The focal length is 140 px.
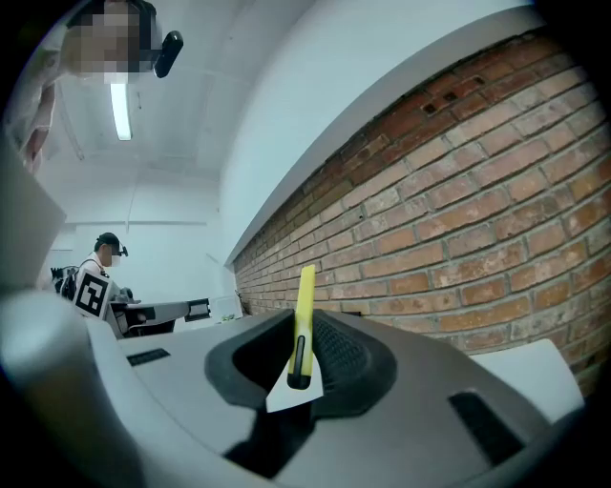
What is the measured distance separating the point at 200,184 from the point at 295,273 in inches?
98.82

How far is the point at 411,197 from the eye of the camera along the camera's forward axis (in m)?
0.312

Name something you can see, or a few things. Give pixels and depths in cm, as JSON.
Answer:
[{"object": "knife", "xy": [304, 306], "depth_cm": 11.2}]

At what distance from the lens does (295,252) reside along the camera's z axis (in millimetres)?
717

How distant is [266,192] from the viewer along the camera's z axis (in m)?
0.647

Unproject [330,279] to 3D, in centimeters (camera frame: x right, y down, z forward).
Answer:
(8.8, 14.6, 53.5)

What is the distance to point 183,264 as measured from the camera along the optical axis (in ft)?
5.273

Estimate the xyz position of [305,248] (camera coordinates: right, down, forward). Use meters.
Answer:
(-0.012, 0.030, 0.656)

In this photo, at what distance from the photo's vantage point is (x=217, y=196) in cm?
217.6

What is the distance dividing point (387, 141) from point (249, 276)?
1431 mm

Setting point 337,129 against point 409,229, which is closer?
point 409,229

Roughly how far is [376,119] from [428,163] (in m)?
0.232

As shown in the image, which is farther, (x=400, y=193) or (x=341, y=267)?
(x=341, y=267)

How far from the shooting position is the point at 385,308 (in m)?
0.367

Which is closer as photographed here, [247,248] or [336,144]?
[336,144]

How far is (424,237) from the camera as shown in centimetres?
29.4

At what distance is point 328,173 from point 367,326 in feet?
1.837

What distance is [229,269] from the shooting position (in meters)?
1.890
